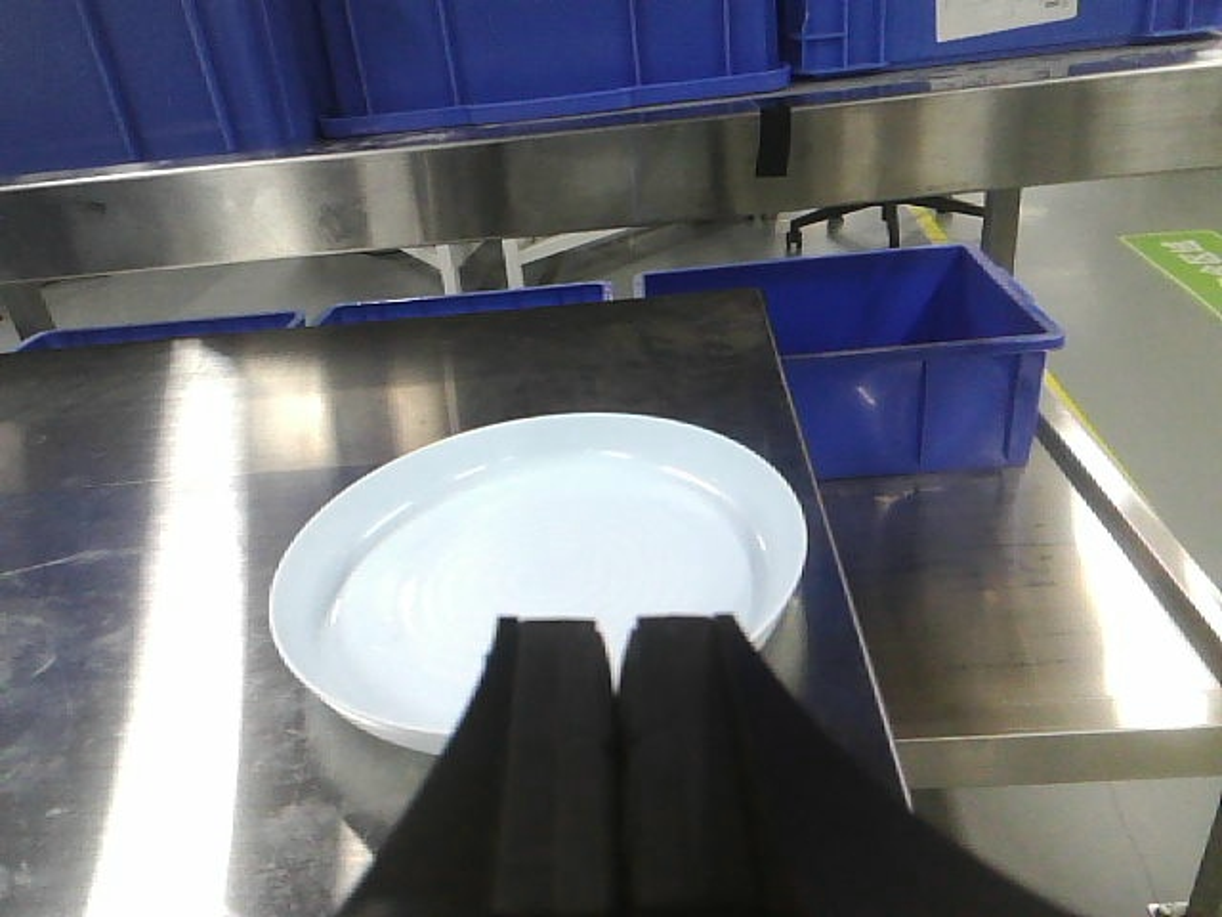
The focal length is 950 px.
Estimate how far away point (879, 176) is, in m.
0.54
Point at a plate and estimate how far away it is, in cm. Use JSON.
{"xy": [613, 520], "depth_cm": 36.7}
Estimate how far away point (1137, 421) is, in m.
1.84
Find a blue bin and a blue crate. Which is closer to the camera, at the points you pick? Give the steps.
Blue bin: at (829, 37), depth ≈ 67.3 cm
Blue crate: at (948, 383), depth ≈ 108.5 cm
Comparison: 67.3 < 108.5
Answer: blue bin
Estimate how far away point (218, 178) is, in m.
0.56
